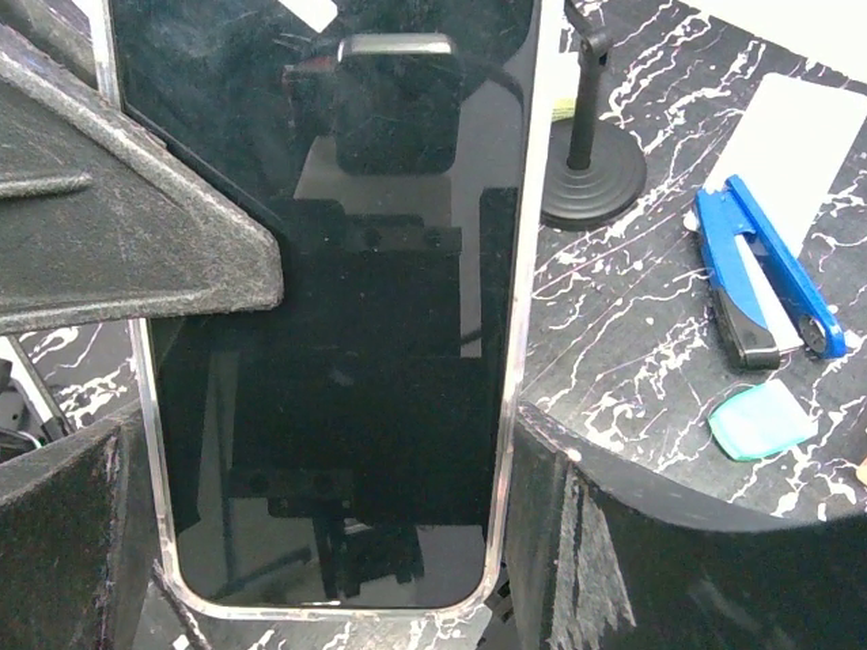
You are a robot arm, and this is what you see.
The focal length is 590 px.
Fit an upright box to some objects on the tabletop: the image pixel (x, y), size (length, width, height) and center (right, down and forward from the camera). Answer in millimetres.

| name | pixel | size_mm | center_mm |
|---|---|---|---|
| turquoise eraser | [767, 419] | [55, 43, 22] | [220, 69, 428] |
| blue stapler | [730, 212] | [146, 66, 36] | [226, -32, 463] |

